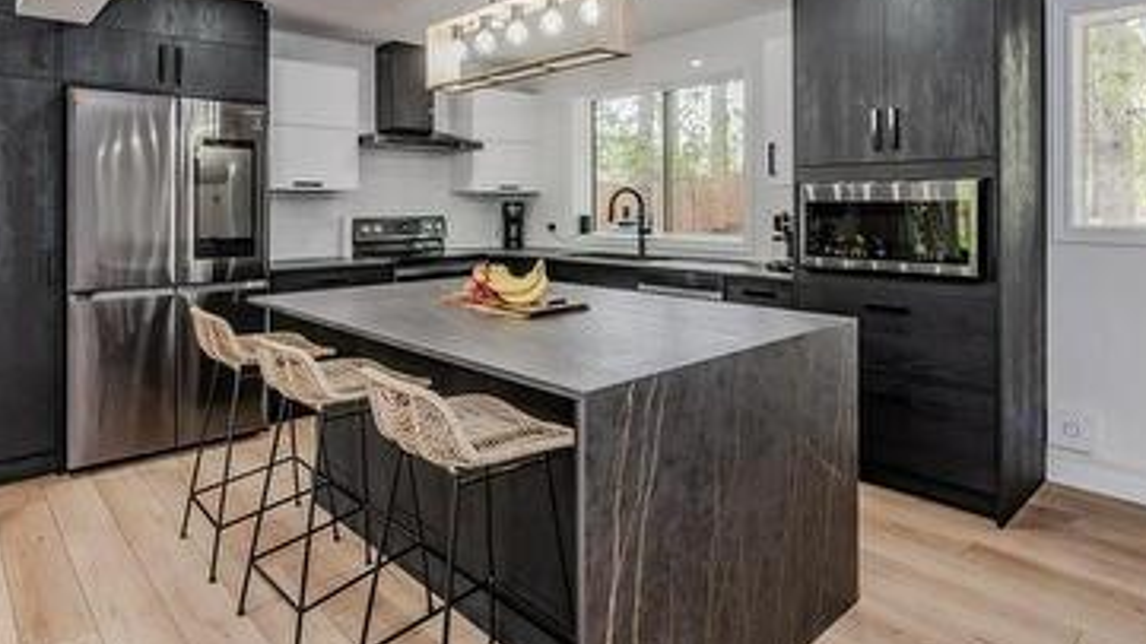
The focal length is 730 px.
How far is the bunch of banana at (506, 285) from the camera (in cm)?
267.4
